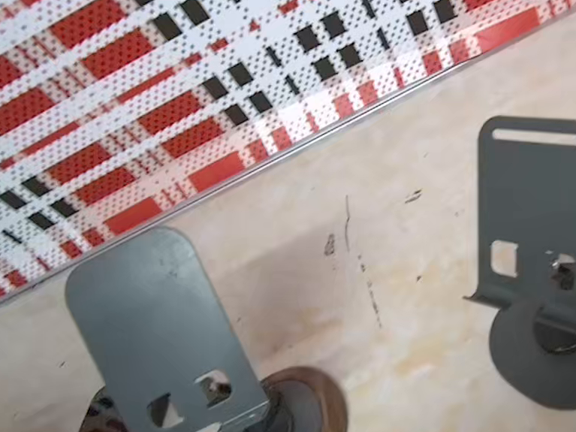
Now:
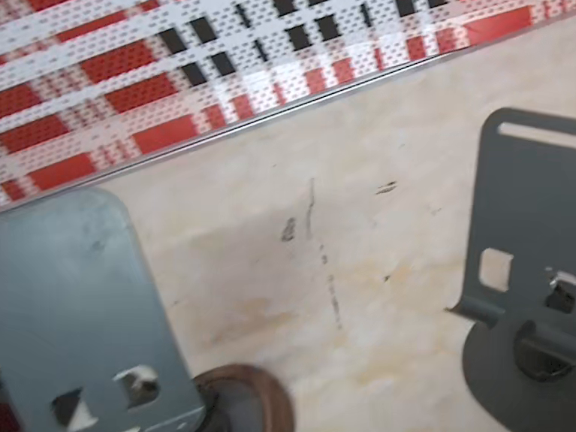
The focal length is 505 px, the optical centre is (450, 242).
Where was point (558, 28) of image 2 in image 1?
[564, 25]
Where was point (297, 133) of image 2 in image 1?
[331, 155]
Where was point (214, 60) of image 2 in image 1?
[252, 100]
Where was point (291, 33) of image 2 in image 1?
[317, 65]
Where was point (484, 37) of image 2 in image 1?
[494, 43]
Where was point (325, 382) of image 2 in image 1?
[371, 374]
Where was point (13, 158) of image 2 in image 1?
[91, 209]
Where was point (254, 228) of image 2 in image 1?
[300, 246]
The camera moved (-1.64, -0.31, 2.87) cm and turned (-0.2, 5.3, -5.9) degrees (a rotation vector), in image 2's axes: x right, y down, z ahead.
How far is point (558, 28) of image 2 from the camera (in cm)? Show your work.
Match in image 1: (564, 25)
Lens distortion: small, but non-square pixels can throw off triangulation
Estimated depth ≈ 45.3 cm
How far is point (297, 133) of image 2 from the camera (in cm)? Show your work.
Match in image 1: (331, 155)
Lens distortion: small, but non-square pixels can throw off triangulation
Estimated depth ≈ 44.4 cm
